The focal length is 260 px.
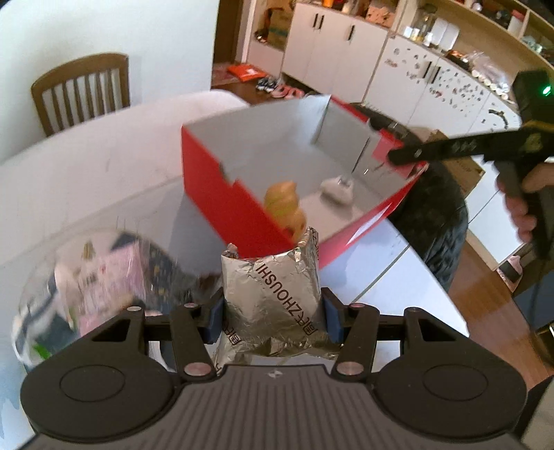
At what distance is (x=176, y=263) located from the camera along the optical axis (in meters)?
0.28

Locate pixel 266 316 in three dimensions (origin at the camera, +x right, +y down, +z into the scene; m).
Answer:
(-0.004, 0.040, 0.112)

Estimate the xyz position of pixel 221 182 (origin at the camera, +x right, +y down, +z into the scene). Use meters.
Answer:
(-0.052, -0.045, 0.248)

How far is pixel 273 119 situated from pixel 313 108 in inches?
3.29

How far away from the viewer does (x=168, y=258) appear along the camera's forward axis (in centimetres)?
28.1

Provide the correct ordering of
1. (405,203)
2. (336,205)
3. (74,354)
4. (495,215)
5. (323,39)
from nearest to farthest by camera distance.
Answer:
(74,354) → (336,205) → (405,203) → (495,215) → (323,39)

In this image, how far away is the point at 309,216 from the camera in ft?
1.15

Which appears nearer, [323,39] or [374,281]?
[374,281]

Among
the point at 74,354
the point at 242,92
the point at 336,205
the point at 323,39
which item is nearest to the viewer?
the point at 74,354

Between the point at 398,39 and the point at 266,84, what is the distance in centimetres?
131.3

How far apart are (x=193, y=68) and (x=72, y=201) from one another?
102.4cm

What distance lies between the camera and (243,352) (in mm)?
111

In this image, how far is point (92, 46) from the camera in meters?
0.65

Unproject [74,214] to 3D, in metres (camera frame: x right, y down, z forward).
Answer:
(-0.282, -0.020, 0.286)

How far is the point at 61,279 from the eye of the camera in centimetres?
17.7

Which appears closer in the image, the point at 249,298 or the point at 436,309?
the point at 249,298

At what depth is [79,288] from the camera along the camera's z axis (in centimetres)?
19.3

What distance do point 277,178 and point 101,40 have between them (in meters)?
1.00

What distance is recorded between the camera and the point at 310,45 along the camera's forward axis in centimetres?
182.1

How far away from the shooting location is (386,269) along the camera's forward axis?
13.02 inches

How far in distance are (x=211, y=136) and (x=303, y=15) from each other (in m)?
2.27

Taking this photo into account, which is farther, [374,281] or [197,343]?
[374,281]

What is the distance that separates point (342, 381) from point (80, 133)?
1.883 feet
